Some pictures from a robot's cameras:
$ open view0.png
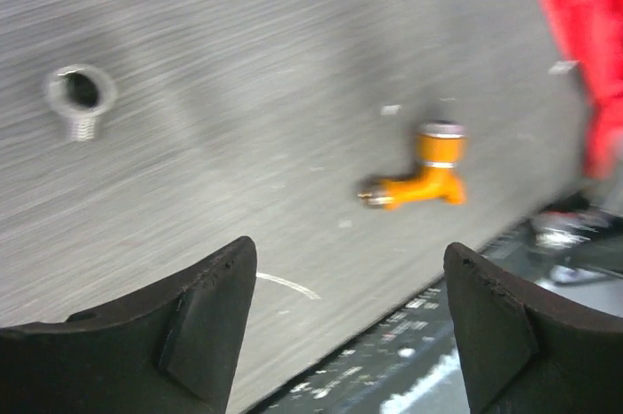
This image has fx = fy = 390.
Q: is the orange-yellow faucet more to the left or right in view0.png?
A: Right
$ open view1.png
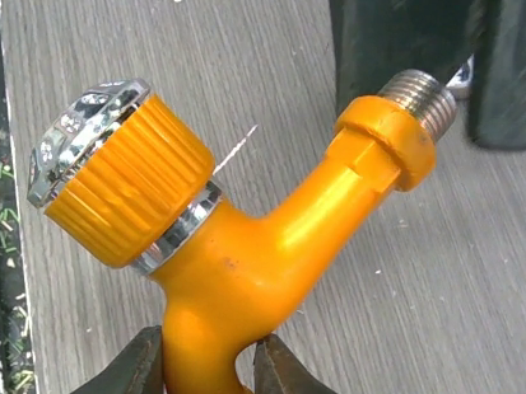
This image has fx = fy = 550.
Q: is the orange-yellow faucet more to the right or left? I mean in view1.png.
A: Left
